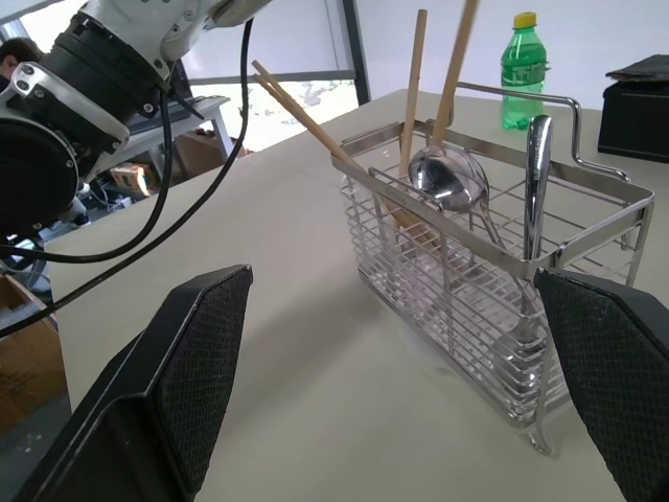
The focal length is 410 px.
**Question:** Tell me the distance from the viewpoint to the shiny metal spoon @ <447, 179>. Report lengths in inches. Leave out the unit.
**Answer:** 9.9

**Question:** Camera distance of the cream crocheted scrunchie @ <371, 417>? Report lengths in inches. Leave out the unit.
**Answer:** Cream crocheted scrunchie not visible.

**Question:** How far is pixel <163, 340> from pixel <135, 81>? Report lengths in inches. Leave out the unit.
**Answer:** 9.1

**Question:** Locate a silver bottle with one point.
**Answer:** Not in the image.

